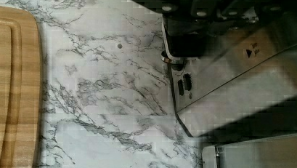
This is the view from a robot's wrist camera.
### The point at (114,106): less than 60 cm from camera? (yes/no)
Yes.

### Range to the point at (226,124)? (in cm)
17.9 cm.

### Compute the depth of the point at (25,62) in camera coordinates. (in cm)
22.2 cm.

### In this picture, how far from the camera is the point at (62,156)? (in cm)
21.9 cm.

